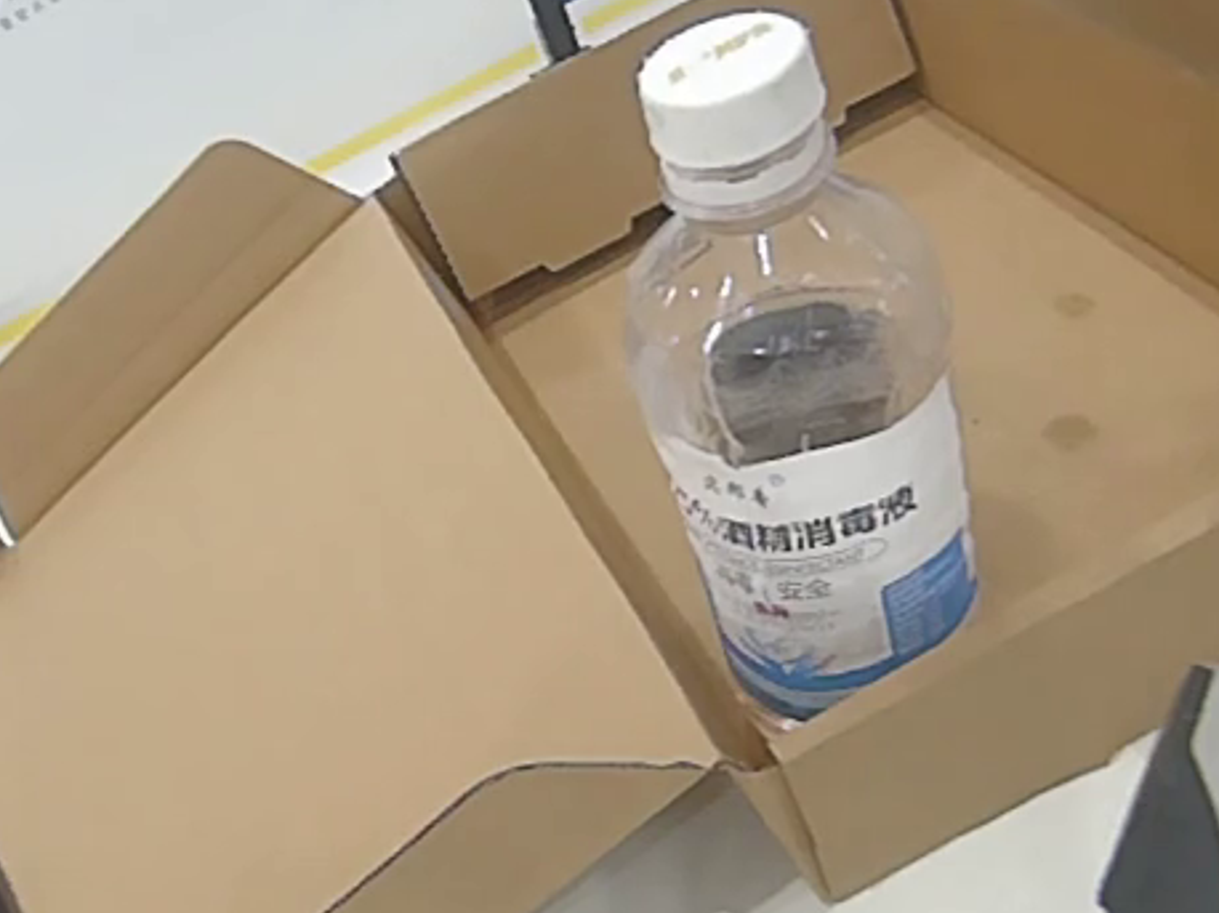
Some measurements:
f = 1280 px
**Fingers open to 0.016 m. Is the white cap located at (733, 94) too wide for them?**
Yes

**What should the robot do to move the white cap located at (733, 94) to where the bottle located at (794, 310) is? Give the distances along the camera's left/right, up/down and forward/back.**
Right 0.015 m / down 0.031 m / forward 0.023 m

